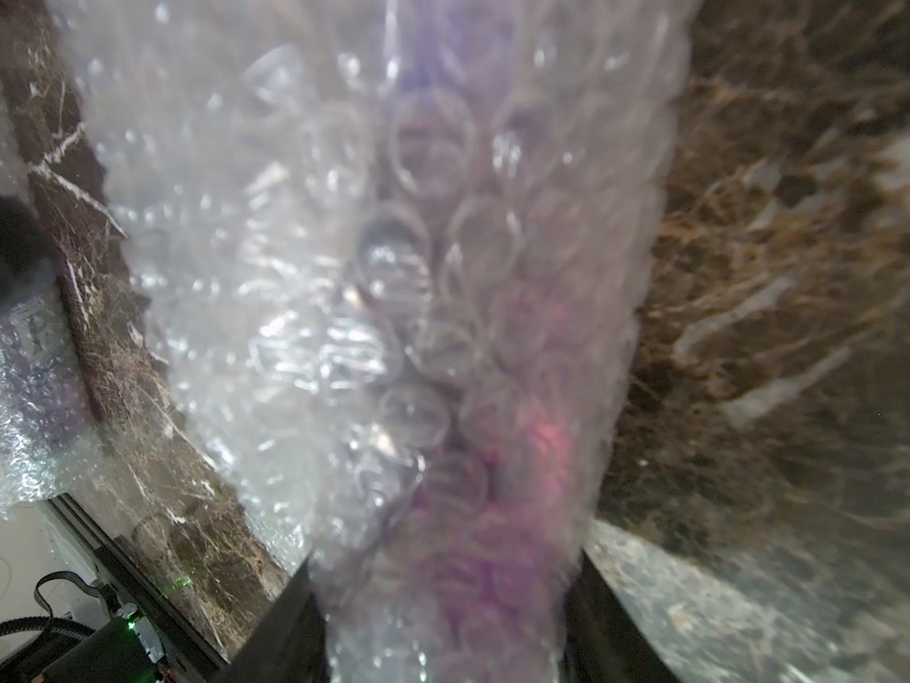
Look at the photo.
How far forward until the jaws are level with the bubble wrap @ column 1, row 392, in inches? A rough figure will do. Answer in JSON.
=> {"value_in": 5}
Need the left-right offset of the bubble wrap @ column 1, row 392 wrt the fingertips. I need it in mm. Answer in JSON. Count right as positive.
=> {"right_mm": -278}
